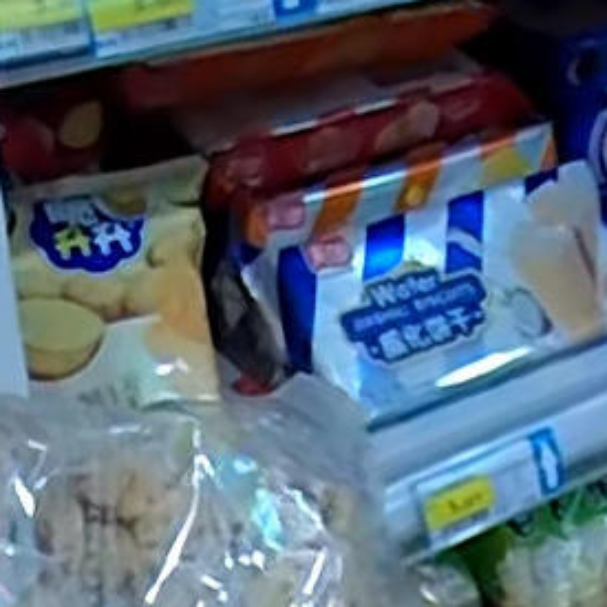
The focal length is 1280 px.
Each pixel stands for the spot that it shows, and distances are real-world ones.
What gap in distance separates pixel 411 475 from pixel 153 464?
0.48 meters

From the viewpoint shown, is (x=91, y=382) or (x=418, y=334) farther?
(x=418, y=334)

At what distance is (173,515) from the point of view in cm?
21.4

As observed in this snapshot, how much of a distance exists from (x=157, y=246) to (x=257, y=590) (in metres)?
0.43

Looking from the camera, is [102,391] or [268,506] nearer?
[268,506]

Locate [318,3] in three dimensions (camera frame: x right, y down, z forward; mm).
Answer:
(6, -121, 510)

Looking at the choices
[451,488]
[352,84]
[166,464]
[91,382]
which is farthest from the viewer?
[352,84]

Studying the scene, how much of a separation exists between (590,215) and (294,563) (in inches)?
22.86

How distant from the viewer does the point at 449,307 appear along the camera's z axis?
2.365ft

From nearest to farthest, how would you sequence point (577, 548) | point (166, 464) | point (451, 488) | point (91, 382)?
1. point (166, 464)
2. point (91, 382)
3. point (451, 488)
4. point (577, 548)

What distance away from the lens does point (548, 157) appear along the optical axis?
0.82 m

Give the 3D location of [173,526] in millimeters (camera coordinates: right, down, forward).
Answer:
(-21, 36, 213)

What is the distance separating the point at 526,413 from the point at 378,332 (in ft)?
0.32

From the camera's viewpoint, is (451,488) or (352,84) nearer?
(451,488)

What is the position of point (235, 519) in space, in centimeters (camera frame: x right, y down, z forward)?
(-1.2, 3.6, 21.8)

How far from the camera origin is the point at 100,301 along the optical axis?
60.5 centimetres

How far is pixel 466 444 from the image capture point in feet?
2.30

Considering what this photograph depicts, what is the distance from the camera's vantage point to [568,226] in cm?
76.0

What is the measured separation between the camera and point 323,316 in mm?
694

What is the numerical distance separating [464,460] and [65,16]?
0.35m

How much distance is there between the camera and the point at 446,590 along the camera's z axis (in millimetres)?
851

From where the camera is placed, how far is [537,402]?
727 millimetres

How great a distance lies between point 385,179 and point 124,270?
0.673 ft
